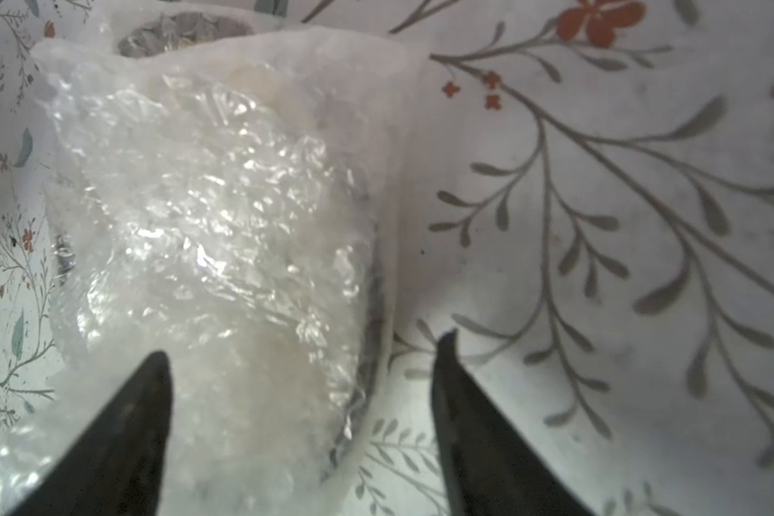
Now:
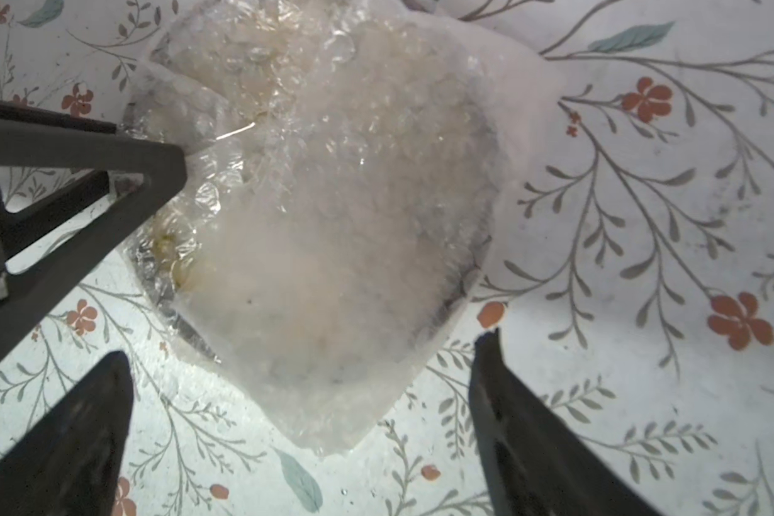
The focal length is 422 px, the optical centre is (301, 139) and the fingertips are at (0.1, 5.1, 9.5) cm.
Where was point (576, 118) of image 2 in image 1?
[494, 80]
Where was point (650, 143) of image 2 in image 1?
[625, 78]
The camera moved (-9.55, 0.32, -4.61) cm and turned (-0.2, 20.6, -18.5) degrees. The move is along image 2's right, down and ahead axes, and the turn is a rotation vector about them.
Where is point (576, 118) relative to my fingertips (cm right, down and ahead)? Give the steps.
Same point in image 1: (494, 80)
Lens distortion: small
With the camera's turn undone = (494, 80) rotated by (0.2, -20.6, 18.5) degrees = (341, 119)
Disparity in x = 341 − 576 = -235 px
Pixels from centre = 341 − 301 = 40 px
Depth = (focal length × move right − pixels from centre × move ahead) / disparity = (422 × (-9.55) − 40 × (-4.61)) / (-235) = (-4030.1 − (-184.4)) / (-235) = -3845.7 / (-235) = 16.4 cm
Right of the camera = (x − centre x) × depth / focal length = (576 − 301) × 16.4 / 422 = 10.7 cm
Down from the camera = (y − centre y) × depth / focal length = (118 − 139) × 16.4 / 422 = -0.8 cm
From the fingertips = (right, down, depth) − fingertips = (10.7, -0.8, 16.4) − (0.1, 5.1, 9.5) = (10.6, -5.9, 6.9) cm
Would closing now pinch that exact spot? no
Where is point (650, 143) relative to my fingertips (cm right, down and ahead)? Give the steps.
Same point in image 1: (625, 78)
Lens distortion: small
With the camera's turn undone = (625, 78) rotated by (0.2, -20.6, 18.5) degrees = (433, 153)
Disparity in x = 433 − 650 = -217 px
Pixels from centre = 433 − 301 = 132 px
Depth = (focal length × move right − pixels from centre × move ahead) / disparity = (422 × (-9.55) − 132 × (-4.61)) / (-217) = (-4030.1 − (-608.52)) / (-217) = -3421.58 / (-217) = 15.8 cm
Right of the camera = (x − centre x) × depth / focal length = (650 − 301) × 15.8 / 422 = 13.1 cm
Down from the camera = (y − centre y) × depth / focal length = (143 − 139) × 15.8 / 422 = 0.1 cm
From the fingertips = (right, down, depth) − fingertips = (13.1, 0.1, 15.8) − (0.1, 5.1, 9.5) = (13.0, -5.0, 6.3) cm
Would closing now pinch that exact spot? no
